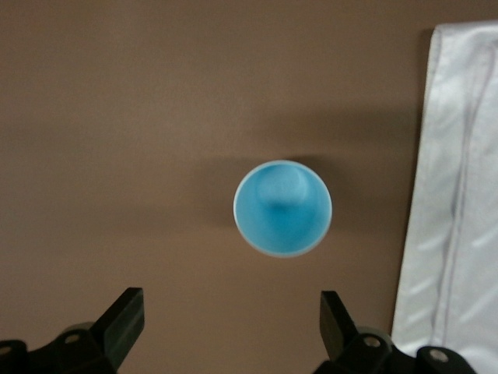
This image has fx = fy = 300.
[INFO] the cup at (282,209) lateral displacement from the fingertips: 4 cm to the right
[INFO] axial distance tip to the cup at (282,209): 16 cm
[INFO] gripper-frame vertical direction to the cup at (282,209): up
